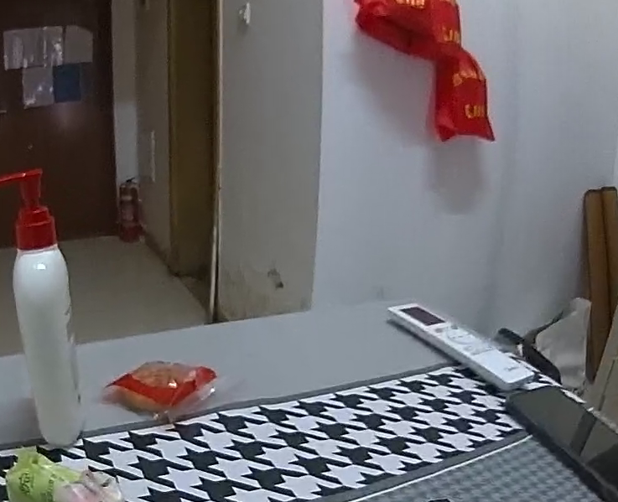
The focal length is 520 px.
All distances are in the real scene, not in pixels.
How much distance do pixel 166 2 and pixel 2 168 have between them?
5.679 ft

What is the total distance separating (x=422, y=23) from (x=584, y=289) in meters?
1.548

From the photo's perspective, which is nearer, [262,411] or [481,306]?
[262,411]

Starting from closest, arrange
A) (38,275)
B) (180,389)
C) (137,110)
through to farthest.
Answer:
(38,275), (180,389), (137,110)

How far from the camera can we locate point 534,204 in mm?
1882

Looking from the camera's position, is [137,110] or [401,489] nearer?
[401,489]

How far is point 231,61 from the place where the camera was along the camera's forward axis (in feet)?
6.228

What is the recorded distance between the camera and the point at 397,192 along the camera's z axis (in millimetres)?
1554

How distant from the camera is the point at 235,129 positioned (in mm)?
1948

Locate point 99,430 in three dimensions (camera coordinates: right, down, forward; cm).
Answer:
(-15.9, 13.6, 35.4)

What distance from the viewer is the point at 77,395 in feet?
1.093

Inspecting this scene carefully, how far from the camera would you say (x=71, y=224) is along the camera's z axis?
3.566m

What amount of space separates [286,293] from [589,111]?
1.527 m

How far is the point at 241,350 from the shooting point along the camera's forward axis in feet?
1.661

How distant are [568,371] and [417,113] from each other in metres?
1.225

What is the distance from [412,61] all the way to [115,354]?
1.308m

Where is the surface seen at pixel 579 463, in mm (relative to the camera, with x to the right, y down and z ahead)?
(227, 153, 351)

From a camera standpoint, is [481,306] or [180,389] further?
[481,306]

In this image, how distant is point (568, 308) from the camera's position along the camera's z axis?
2.052 m

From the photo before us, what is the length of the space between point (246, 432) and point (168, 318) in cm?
207.3

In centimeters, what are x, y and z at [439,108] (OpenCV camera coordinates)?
(41.0, -44.1, 151.2)

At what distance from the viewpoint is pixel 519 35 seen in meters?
1.647

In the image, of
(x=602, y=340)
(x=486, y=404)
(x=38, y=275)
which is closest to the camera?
(x=38, y=275)
